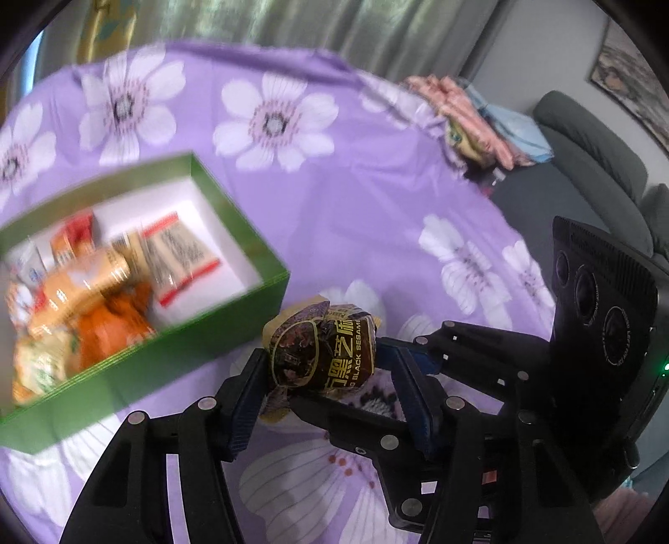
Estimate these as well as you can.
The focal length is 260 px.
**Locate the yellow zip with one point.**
not in view

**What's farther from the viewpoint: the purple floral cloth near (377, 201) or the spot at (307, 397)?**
purple floral cloth near (377, 201)

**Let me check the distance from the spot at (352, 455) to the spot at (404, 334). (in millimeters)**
134

